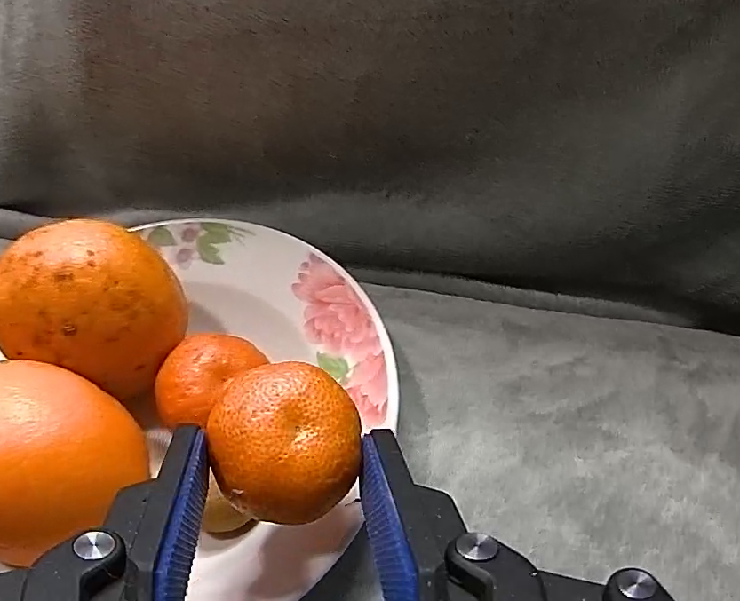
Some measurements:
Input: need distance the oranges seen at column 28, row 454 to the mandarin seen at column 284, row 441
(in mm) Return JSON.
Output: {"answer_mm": 70}
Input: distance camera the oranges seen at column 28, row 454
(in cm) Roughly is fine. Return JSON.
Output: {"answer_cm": 12}
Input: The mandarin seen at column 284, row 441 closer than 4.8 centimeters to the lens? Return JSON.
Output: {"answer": false}
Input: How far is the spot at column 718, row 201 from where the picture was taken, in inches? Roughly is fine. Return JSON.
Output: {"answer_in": 7}
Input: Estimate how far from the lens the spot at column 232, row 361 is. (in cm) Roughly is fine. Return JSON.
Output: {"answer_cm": 17}
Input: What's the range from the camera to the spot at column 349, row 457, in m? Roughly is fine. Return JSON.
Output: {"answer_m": 0.11}
